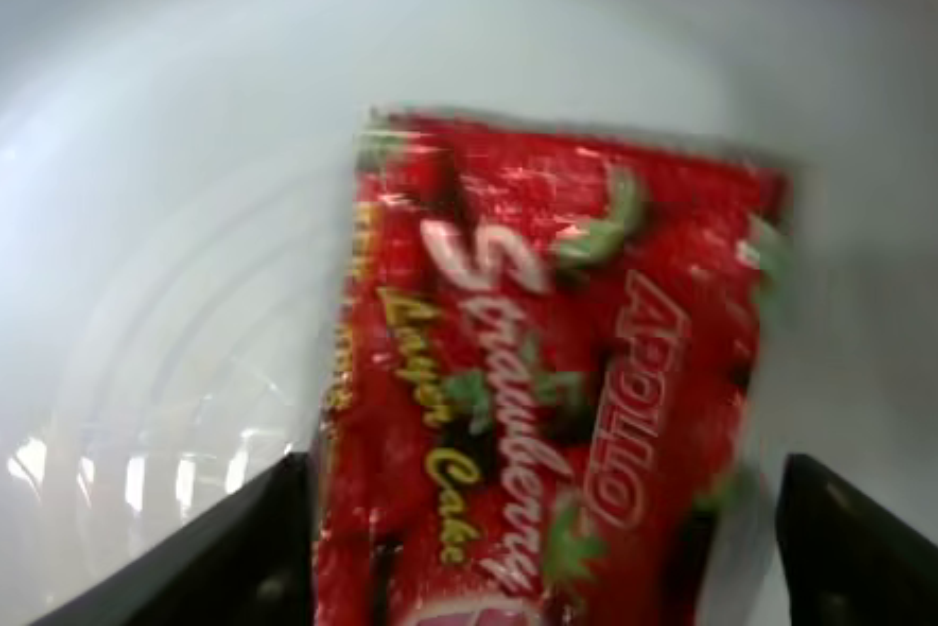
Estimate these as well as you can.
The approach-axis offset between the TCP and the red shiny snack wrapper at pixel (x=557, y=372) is 6 millimetres.
